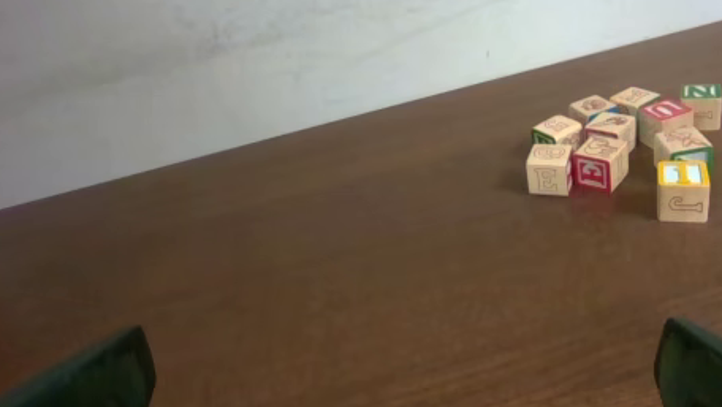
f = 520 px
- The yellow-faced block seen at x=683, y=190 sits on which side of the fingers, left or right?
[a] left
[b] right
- b
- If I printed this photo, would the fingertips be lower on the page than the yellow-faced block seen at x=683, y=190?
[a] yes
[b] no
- a
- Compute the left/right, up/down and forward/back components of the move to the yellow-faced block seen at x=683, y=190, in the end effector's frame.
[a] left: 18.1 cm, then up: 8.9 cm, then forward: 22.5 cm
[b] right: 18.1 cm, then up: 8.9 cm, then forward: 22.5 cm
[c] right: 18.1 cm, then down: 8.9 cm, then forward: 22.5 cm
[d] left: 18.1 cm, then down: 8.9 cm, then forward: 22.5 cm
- c
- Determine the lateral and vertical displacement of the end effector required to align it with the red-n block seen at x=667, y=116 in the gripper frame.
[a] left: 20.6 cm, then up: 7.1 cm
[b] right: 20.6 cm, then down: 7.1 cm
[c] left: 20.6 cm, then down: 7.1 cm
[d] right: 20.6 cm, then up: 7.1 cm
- b
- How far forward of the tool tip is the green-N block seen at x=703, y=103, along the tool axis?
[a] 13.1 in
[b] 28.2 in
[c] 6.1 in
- a
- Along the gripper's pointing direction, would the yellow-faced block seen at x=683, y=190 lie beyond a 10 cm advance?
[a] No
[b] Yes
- b
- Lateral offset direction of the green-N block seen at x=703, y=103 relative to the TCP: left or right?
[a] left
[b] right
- b
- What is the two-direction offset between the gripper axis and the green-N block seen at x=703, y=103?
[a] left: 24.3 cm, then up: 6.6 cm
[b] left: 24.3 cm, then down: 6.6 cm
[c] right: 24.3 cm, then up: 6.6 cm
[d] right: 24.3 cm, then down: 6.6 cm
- d
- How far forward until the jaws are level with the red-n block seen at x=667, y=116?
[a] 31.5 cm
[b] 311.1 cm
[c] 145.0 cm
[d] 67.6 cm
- a
